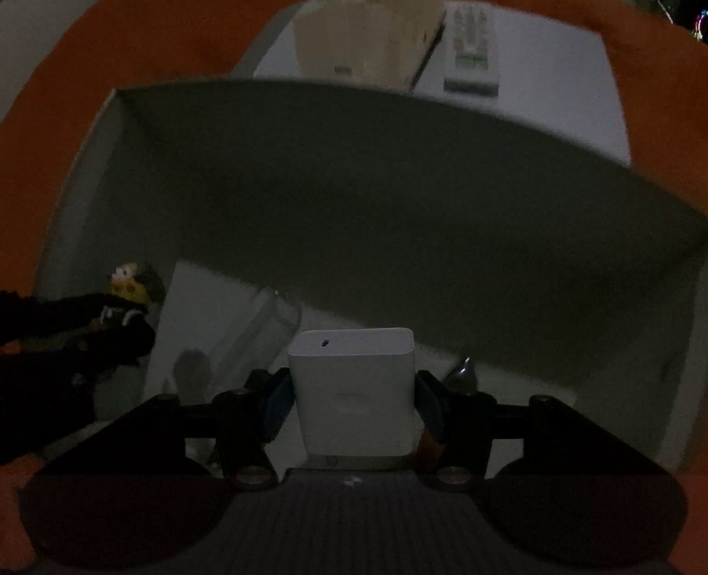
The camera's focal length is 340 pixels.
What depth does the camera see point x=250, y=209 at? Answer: 258 millimeters
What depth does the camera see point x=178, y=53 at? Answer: 335 millimeters
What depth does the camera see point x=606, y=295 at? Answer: 191 millimeters
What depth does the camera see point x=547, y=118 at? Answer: 215 millimeters
